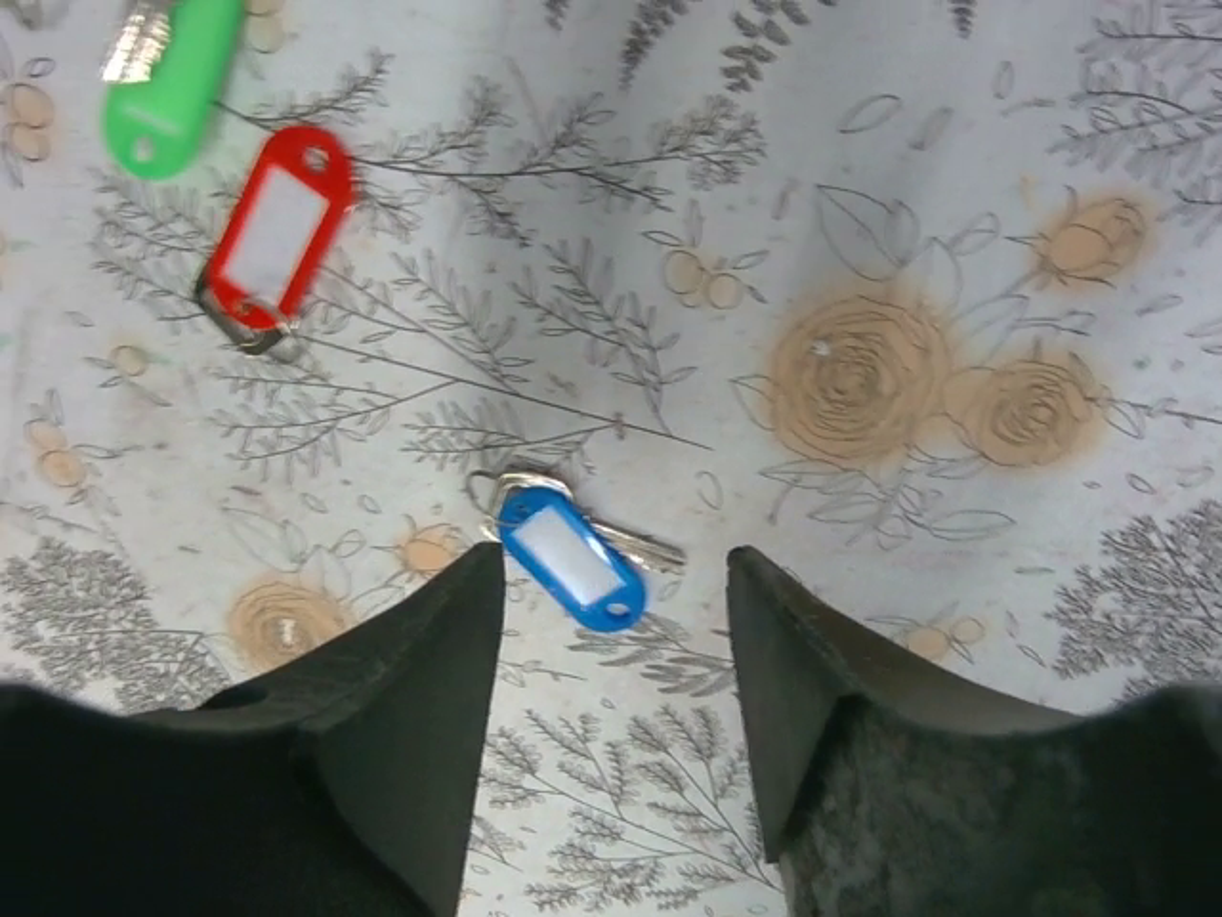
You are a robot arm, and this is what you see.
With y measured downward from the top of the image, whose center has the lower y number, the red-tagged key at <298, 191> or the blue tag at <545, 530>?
the red-tagged key

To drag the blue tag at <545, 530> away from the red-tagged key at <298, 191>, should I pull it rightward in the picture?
yes

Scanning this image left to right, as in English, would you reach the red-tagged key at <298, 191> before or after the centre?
before

